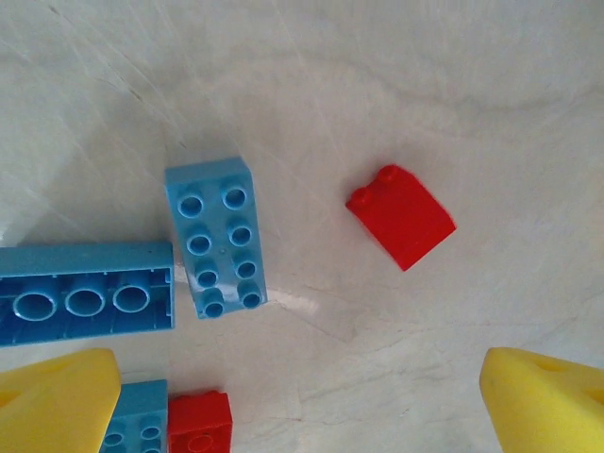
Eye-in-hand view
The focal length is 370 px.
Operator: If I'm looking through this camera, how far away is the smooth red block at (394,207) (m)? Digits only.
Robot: 0.166
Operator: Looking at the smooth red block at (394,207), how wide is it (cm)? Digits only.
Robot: 4.1
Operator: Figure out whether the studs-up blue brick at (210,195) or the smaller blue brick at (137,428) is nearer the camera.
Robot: studs-up blue brick
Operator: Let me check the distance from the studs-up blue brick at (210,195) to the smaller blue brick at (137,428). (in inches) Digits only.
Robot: 4.8
